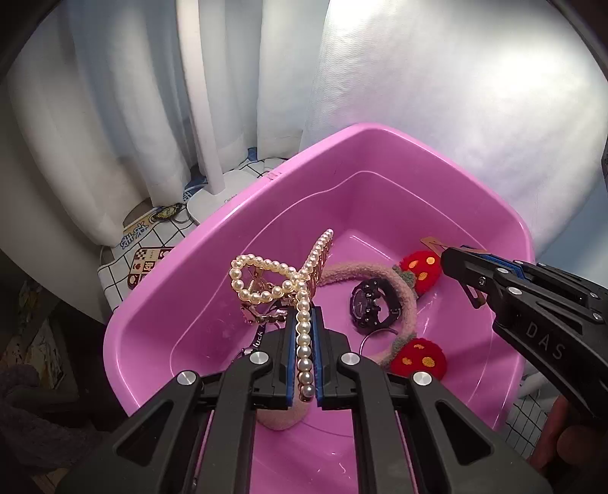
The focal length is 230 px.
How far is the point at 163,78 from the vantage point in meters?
0.242

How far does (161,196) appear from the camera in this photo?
1.196 feet

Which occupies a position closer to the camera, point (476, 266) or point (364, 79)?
point (476, 266)

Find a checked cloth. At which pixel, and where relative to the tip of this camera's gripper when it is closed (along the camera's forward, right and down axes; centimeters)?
[133,262], offset (19.0, -29.1, -2.1)

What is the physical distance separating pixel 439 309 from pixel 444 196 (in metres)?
0.171

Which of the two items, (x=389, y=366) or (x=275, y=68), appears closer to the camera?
(x=389, y=366)

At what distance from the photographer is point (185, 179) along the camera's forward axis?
15.93 inches

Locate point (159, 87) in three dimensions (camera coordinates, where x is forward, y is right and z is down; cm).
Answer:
(23.5, -22.2, -25.5)

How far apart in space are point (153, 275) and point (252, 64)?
409 mm

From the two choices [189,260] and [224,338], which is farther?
[224,338]

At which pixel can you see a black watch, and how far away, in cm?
(372, 304), 26.7 cm

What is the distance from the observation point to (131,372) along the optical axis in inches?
3.93

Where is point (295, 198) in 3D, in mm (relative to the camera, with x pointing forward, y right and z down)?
(209, -8, -51)

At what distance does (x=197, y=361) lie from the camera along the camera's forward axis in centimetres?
19.7

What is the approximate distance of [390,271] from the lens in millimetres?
299

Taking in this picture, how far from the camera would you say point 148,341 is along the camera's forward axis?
128 millimetres

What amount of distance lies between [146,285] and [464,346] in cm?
28.6

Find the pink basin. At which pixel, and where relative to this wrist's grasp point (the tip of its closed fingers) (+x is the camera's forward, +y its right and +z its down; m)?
[380, 152], offset (0.125, 0.094, -0.160)

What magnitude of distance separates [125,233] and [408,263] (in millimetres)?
501

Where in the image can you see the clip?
(433, 243)

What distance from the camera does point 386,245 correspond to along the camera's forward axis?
0.353 meters
